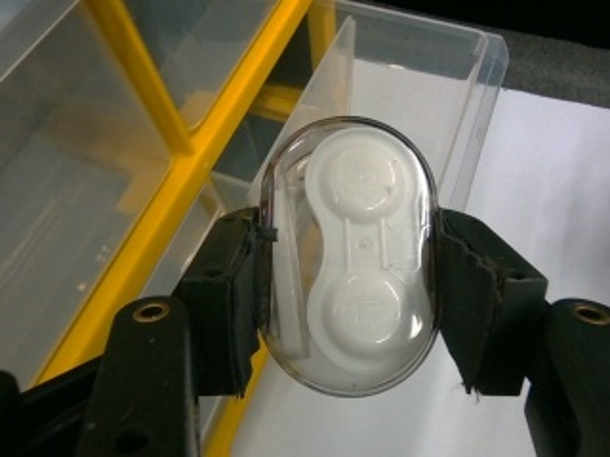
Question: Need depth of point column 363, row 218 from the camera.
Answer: Estimated at 0.084 m.

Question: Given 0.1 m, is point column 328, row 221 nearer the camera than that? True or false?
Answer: true

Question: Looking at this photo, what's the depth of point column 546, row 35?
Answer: 1.290 m from the camera.

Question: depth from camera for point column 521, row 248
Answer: Somewhere near 0.352 m.

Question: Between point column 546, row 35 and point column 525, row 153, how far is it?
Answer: It's about 1.178 m.

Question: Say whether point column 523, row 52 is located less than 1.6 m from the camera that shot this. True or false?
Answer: true

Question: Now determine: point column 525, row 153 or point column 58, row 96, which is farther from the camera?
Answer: That's point column 525, row 153.

